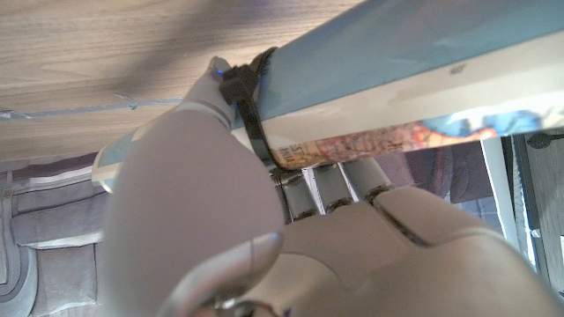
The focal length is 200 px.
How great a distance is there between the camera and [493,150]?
5.193ft

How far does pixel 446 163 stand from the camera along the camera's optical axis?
645mm

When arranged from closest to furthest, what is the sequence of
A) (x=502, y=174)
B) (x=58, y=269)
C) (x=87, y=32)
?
(x=87, y=32) < (x=58, y=269) < (x=502, y=174)

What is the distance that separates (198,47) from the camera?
20.4 centimetres

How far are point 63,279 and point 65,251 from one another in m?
0.070

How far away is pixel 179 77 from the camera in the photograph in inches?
9.98

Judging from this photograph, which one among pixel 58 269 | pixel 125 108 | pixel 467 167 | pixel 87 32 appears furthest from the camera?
pixel 467 167

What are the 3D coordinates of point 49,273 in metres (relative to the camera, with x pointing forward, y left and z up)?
(0.552, 0.642, -0.281)

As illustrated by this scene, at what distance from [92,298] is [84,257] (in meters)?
0.107

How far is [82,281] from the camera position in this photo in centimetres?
55.3

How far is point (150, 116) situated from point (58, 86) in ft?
0.417

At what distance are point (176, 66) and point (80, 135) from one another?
35.0 centimetres

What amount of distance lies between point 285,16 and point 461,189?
2.533ft

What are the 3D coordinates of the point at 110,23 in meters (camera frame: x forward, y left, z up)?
(0.164, 0.140, 0.109)

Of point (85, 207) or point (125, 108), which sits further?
point (85, 207)

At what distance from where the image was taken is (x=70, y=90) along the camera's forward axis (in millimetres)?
251

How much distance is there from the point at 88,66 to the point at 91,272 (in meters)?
0.602

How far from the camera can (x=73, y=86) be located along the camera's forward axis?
0.800ft

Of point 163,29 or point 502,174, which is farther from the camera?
point 502,174

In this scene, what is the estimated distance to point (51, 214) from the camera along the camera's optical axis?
558 mm

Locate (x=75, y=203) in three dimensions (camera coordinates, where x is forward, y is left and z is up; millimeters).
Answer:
(574, 595, -106)

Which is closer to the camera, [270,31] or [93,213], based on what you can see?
[270,31]

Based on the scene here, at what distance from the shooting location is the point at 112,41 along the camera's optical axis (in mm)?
183
